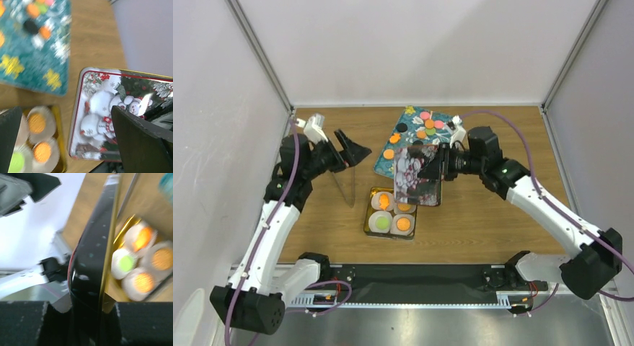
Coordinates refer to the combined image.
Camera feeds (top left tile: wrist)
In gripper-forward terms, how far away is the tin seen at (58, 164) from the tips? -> Approximately 0.037 metres.
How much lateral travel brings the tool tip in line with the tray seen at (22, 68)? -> For the tray seen at (22, 68): 0.116 metres left.
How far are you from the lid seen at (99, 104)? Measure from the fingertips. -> The fingertips are 0.127 metres from the lid seen at (99, 104).
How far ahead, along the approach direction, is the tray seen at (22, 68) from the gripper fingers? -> 0.237 metres or so.
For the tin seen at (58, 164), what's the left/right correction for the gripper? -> Close to 0.023 metres left.
